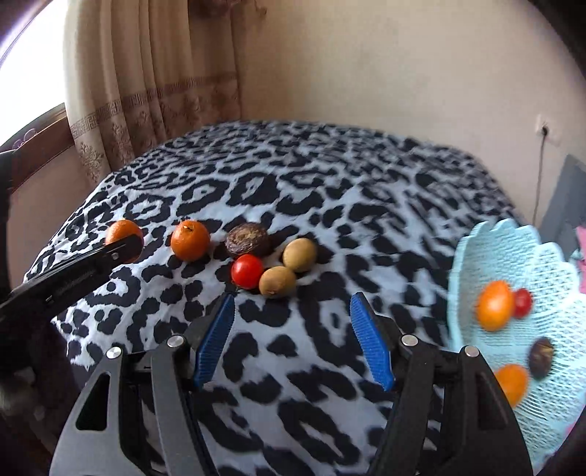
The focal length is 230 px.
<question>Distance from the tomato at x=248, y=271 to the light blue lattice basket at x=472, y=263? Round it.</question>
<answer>18 centimeters</answer>
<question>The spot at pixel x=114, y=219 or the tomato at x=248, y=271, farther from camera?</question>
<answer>the spot at pixel x=114, y=219</answer>
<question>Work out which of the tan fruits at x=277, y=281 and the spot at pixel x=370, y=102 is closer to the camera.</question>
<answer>the tan fruits at x=277, y=281</answer>
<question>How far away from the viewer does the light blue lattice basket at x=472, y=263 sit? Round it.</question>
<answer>14 centimeters</answer>
